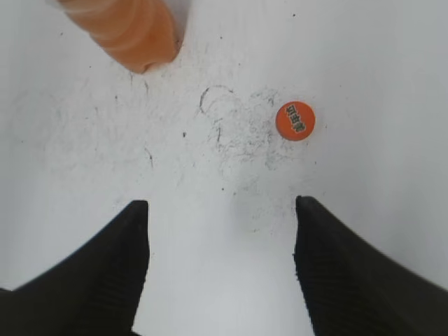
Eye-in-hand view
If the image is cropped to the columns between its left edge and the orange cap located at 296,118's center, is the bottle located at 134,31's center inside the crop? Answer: yes
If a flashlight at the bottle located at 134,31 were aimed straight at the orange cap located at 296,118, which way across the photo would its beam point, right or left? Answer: right
